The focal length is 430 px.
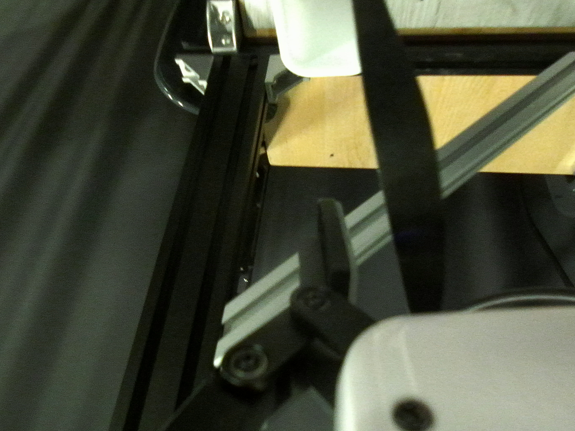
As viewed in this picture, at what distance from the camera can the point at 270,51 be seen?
0.306 meters

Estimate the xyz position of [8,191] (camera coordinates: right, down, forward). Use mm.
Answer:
(-444, -38, 690)

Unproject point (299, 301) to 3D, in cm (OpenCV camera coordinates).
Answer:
(0.3, 2.1, 10.7)

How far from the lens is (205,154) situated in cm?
25.7

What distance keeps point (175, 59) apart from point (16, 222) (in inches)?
19.52

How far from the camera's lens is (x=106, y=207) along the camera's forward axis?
0.667 m

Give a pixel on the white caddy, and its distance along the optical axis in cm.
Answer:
[318, 36], 19.2 cm

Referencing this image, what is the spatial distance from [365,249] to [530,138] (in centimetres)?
23.4

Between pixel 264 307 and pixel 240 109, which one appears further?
pixel 240 109

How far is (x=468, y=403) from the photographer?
0.222 ft

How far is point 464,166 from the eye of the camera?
24.1 centimetres

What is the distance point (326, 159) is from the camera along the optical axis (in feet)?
1.378

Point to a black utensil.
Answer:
(398, 150)

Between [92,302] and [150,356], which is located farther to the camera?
[92,302]

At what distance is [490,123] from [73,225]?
1.982ft

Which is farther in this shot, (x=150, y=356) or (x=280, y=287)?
(x=280, y=287)

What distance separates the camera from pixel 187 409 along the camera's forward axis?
0.299 feet

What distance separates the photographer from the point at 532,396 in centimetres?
6.8

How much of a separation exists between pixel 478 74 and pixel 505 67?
0.017 meters
